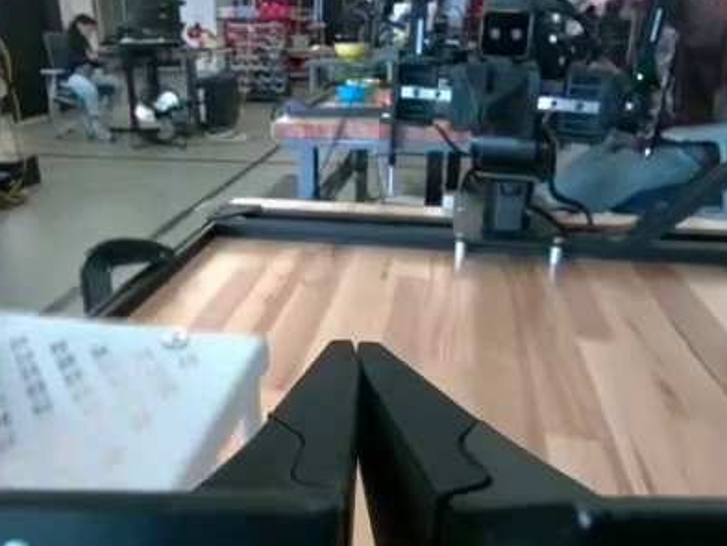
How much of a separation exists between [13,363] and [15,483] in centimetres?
6.4

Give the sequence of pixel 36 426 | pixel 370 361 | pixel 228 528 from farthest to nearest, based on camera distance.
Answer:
pixel 36 426
pixel 370 361
pixel 228 528

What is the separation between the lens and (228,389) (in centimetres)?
18.1

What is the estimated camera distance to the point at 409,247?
75.0 cm

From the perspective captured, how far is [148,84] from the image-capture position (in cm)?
489.4

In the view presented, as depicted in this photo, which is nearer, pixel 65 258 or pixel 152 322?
pixel 152 322

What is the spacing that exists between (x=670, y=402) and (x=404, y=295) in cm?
25.4

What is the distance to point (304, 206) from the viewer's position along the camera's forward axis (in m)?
0.869

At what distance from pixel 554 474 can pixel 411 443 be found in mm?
16

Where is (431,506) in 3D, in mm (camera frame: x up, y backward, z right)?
(-25, -65, 7)

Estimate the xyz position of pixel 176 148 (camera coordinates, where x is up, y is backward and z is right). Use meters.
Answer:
(1.056, -4.973, -1.596)

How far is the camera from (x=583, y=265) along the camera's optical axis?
694mm

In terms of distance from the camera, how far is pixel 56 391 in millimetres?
172

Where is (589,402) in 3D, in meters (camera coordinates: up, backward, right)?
(-0.093, -0.446, 0.161)

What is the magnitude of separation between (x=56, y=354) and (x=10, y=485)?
0.067m

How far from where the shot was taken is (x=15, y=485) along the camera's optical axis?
13.4 cm

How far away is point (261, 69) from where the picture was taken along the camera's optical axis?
505.0cm

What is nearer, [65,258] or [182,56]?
[65,258]

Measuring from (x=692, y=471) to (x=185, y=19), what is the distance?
5.276 metres

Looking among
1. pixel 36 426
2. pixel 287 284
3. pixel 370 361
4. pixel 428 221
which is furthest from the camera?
pixel 428 221

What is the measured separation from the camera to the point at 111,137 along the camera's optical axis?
17.003 ft

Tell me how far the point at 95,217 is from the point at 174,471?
3.779 metres

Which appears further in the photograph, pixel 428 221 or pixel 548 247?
pixel 428 221
